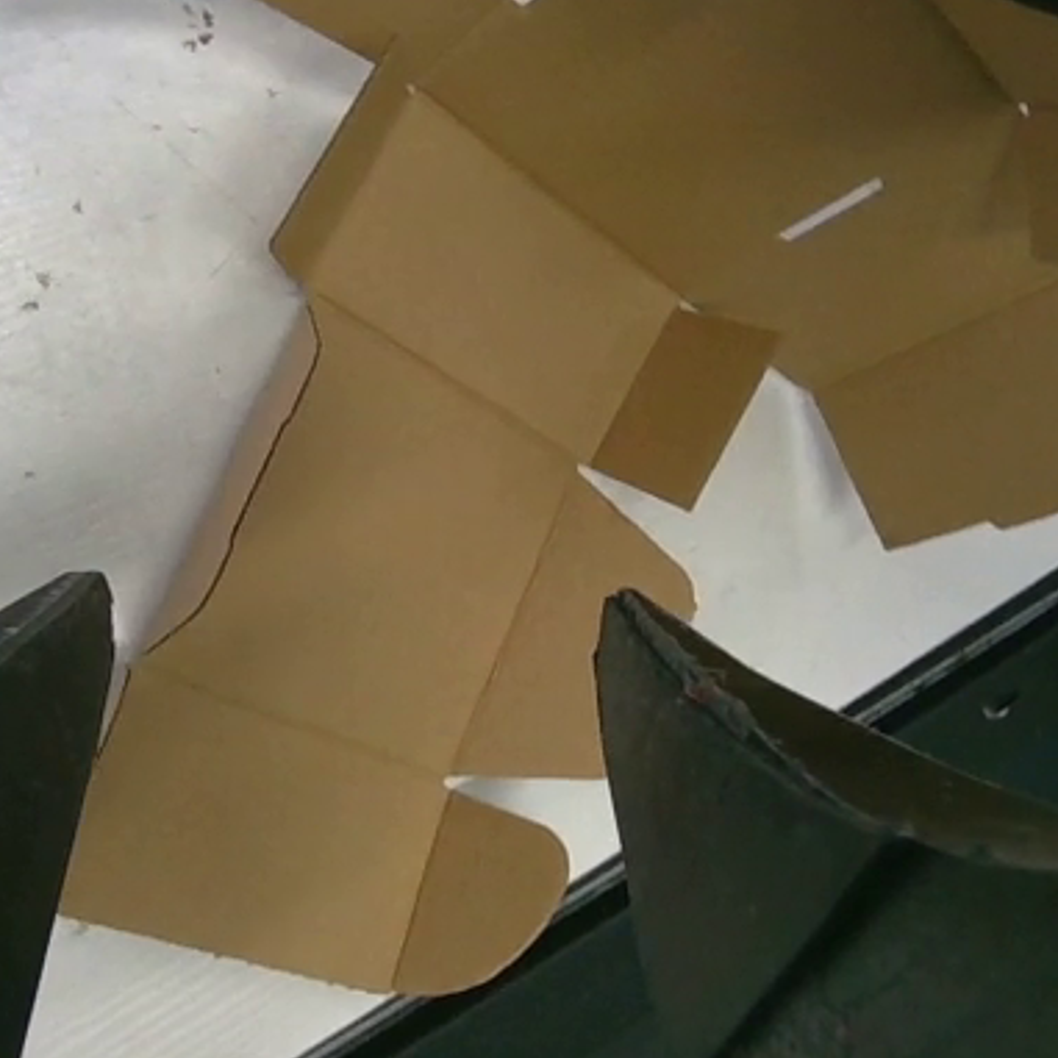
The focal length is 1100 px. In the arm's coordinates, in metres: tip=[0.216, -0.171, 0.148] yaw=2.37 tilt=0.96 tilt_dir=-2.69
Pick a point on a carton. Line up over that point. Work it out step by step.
Carton: pixel (665, 156)
Spot straight below the gripper: (131, 546)
Offset right in the image ≈ 0.124 m
Offset up in the image ≈ 0.100 m
Image right, in the arm's axes = (cos(yaw), sin(yaw)) = (cos(2.37), sin(2.37)) = (-0.717, 0.697)
Image up, in the arm's axes = (-sin(yaw), cos(yaw)) = (-0.697, -0.717)
Move = offset right * image right + offset up * image up = 0.124 * (-0.717, 0.697) + 0.100 * (-0.697, -0.717) = (-0.159, 0.015) m
New position = tip + move = (0.216, -0.171) + (-0.159, 0.015) = (0.057, -0.156) m
Length of the move = sqrt((-0.159)^2 + 0.015^2) = 0.160 m
Lined up to begin with (within 0.02 m)? 0.160 >= 0.02, so no
